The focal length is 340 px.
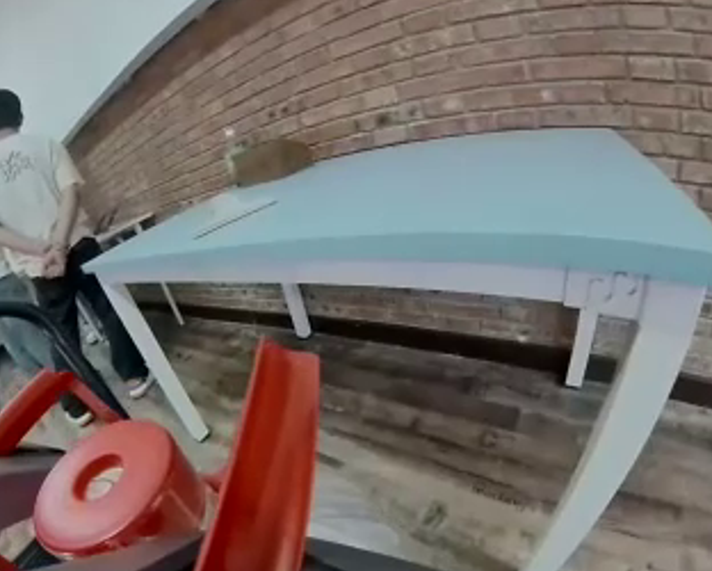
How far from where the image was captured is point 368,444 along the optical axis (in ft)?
3.267

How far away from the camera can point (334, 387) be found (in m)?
1.260

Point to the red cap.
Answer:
[119, 485]

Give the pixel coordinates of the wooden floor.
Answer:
(694,521)

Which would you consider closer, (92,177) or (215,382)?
(215,382)

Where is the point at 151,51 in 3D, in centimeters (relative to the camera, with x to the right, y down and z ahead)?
(-75.3, -103.2, 119.0)

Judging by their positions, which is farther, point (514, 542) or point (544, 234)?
point (514, 542)

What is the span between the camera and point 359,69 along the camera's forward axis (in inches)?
40.74

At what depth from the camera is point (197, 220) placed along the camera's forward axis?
2.555 feet

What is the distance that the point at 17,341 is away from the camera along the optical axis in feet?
4.070

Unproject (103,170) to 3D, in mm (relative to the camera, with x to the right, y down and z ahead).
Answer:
(-1551, -843, 1849)

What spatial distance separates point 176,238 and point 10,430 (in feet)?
1.906

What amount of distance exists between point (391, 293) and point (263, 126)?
788 mm

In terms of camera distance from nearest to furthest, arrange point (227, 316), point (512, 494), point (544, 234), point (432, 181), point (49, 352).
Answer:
1. point (544, 234)
2. point (432, 181)
3. point (512, 494)
4. point (49, 352)
5. point (227, 316)

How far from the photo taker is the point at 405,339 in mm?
1405

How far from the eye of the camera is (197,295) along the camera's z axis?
1.985 m

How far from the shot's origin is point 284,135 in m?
1.252

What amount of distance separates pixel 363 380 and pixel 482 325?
0.462m

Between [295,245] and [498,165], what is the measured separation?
0.355 meters
